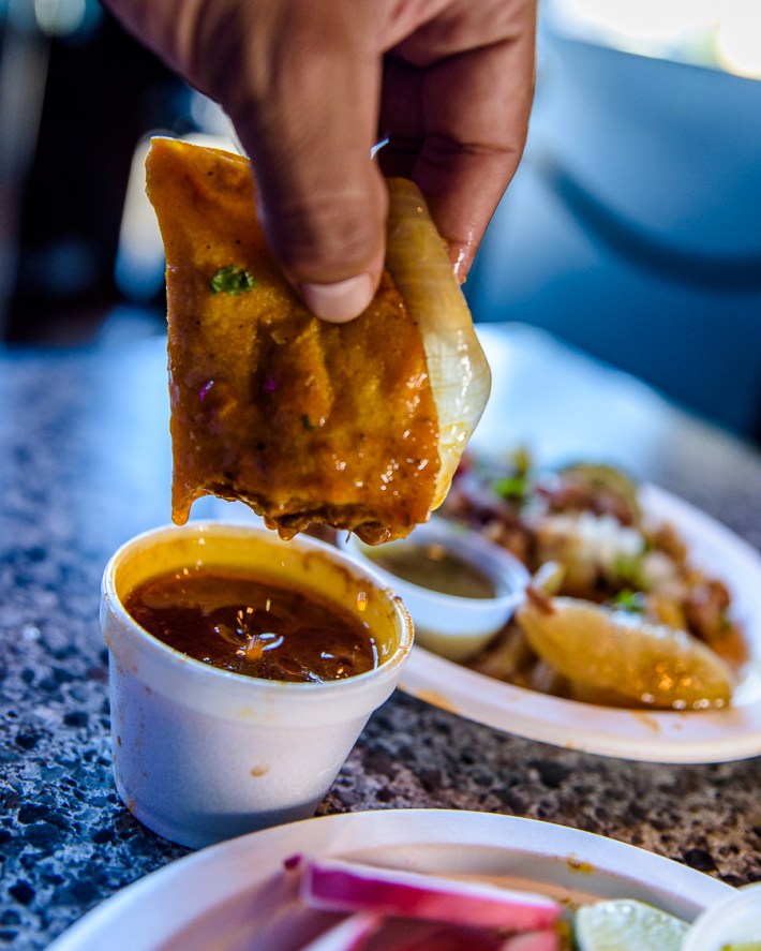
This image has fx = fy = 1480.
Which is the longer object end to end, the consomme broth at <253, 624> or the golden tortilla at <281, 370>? bigger is the golden tortilla
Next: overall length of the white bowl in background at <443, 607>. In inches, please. 2.3in or so.
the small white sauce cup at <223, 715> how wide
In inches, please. Probably around 2.9in.
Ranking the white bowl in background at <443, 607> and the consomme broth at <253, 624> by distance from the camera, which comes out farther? Looks like the white bowl in background.
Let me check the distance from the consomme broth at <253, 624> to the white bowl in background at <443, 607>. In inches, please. That's roughly 4.3in.
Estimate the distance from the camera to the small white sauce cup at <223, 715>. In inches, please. It's 12.7in away.
